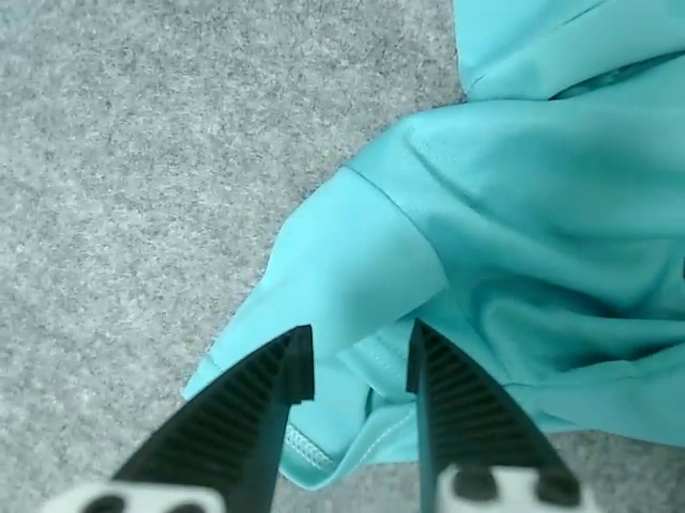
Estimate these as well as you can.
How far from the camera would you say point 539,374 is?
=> Roughly 15.2cm from the viewpoint.
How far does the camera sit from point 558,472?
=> 7.8cm or so.
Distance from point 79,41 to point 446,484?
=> Straight line: 19.3cm.
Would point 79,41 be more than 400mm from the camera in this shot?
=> No.
